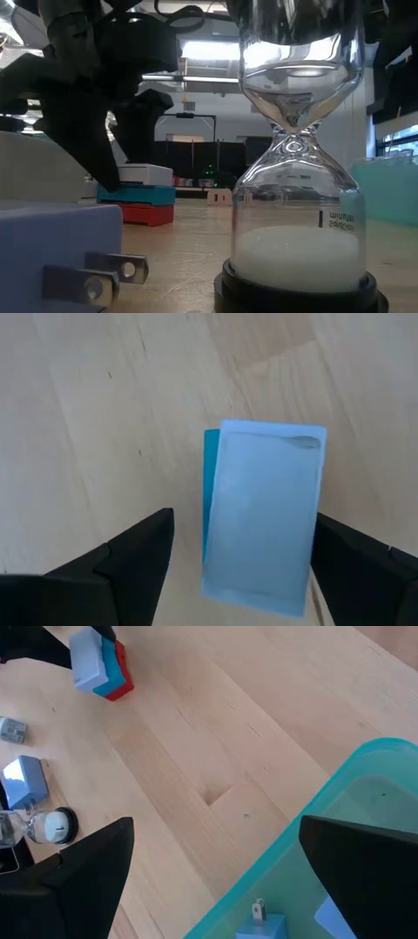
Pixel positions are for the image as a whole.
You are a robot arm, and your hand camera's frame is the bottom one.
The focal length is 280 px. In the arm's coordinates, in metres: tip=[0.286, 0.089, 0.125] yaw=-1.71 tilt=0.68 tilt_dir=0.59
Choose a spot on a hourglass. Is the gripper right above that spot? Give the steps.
Hourglass: pixel (22, 828)
Going straight down, the gripper lands at: (286, 825)
Error right in the picture ~ -0.248 m
Error up in the picture ~ -0.007 m
Picture right, in the arm's axes = (cos(yaw), sin(yaw)) = (cos(-1.71), sin(-1.71)) = (-0.139, -0.990)
Picture up, in the arm's axes = (-sin(yaw), cos(yaw)) = (0.990, -0.139)
Move = error right * picture right + error up * picture up = -0.248 * (-0.139, -0.990) + (-0.007) * (0.990, -0.139) = (0.028, 0.246) m
Target = tip + move = (0.286, 0.089) + (0.028, 0.246) = (0.314, 0.335) m
Length of the move = sqrt(0.028**2 + 0.246**2) = 0.248 m
Lined up (within 0.02 m)? 0.248 >= 0.02, so no
